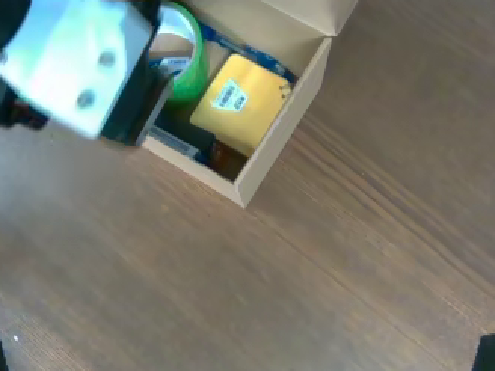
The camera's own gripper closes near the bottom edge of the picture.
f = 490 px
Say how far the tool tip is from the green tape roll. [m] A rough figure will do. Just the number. 0.35
